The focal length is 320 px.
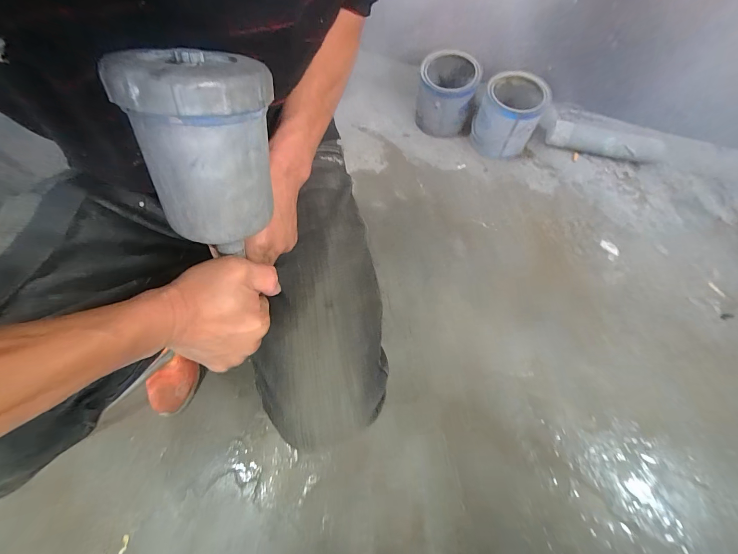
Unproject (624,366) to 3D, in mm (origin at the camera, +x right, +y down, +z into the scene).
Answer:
(554, 194, 687)

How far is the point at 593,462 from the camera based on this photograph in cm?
61.2

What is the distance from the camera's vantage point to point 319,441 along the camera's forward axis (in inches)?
14.32

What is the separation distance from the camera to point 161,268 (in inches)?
15.79

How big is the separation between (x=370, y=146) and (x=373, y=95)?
183mm

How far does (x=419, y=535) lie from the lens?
569 millimetres

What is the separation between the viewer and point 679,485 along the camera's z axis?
0.597m

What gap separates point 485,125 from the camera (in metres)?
0.849

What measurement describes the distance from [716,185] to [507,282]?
0.670 m

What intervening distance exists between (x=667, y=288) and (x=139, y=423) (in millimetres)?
1216

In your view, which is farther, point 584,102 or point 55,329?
point 584,102

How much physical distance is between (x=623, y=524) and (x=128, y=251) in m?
0.910

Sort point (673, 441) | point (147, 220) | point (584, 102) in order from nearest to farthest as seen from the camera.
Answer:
point (147, 220), point (673, 441), point (584, 102)

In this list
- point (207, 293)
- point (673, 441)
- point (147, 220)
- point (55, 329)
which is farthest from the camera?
point (673, 441)

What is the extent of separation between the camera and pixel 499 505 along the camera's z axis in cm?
59.0

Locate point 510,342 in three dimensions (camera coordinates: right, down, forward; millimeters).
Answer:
(312, 145, 702)

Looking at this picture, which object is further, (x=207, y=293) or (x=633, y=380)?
(x=633, y=380)

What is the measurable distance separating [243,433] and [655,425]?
2.718 ft

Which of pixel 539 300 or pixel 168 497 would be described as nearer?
pixel 168 497

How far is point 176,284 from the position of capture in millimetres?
266

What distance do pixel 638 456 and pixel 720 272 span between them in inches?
20.00

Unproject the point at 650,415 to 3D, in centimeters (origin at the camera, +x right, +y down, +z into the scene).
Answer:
(57.5, 28.3, 64.6)

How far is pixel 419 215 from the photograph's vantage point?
83.6cm
